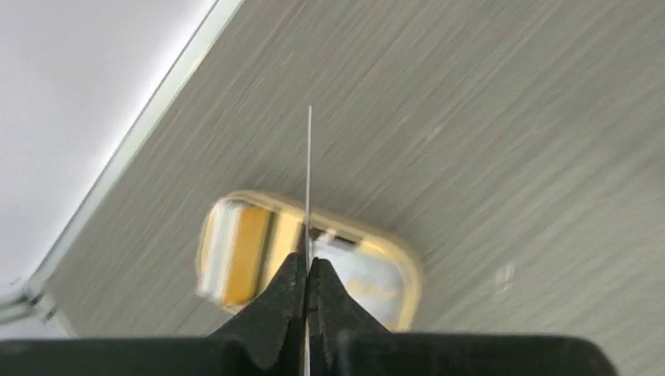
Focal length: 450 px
### What's the depth to the surface at [391, 68]? (in mm)
371 millimeters

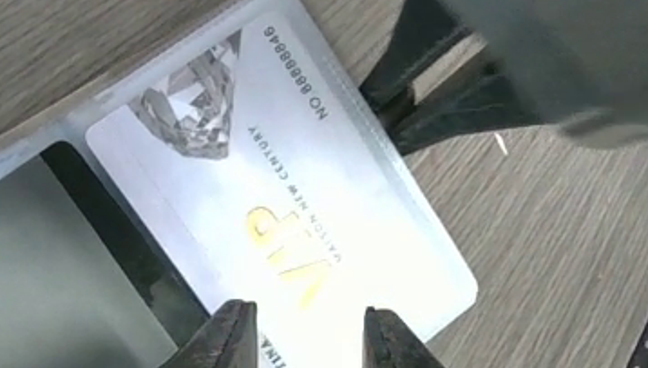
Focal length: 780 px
### What's the depth to the surface at [569, 98]? (in mm)
70 millimeters

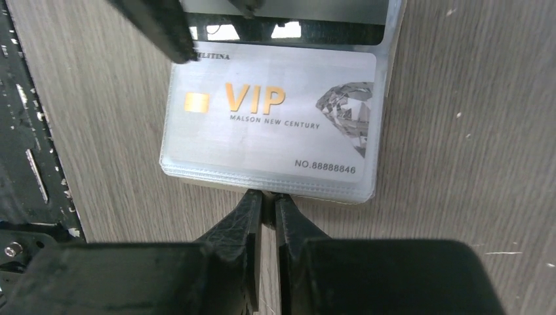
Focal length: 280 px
### What's the depth to the surface at [145, 14]? (in mm)
66 millimeters

